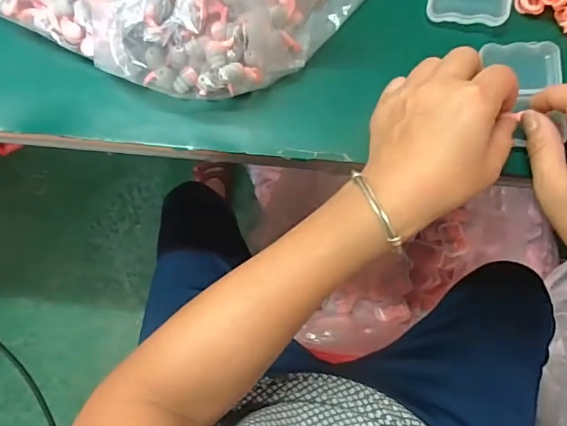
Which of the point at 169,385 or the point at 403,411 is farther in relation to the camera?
the point at 403,411

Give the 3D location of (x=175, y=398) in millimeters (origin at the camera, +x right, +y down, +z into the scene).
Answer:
(-64, 109, 264)

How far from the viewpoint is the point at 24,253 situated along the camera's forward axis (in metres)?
0.992

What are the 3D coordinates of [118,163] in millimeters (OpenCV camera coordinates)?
(-371, -108, 1026)

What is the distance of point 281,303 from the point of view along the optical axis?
27.5cm

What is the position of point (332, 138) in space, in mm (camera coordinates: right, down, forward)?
(36, -56, 363)

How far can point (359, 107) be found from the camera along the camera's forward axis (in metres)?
0.369

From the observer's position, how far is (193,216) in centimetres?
66.5

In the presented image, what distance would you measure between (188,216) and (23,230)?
56.3cm

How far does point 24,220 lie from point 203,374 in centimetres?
91.7

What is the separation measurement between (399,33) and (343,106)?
68mm

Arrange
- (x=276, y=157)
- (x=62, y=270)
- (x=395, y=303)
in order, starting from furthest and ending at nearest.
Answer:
1. (x=62, y=270)
2. (x=395, y=303)
3. (x=276, y=157)

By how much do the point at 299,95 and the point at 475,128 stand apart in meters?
0.132

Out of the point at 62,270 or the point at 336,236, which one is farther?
the point at 62,270

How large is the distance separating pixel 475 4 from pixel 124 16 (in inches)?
9.70

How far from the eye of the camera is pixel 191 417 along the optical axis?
0.273m

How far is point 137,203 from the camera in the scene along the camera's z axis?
1050 mm

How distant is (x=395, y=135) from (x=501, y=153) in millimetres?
69

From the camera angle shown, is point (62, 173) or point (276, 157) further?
point (62, 173)

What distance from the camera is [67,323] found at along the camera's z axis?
3.142ft

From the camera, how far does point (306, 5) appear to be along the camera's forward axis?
0.355m

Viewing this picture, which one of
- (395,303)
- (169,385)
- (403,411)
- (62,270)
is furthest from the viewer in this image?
(62,270)

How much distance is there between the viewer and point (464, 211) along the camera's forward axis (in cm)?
80.1
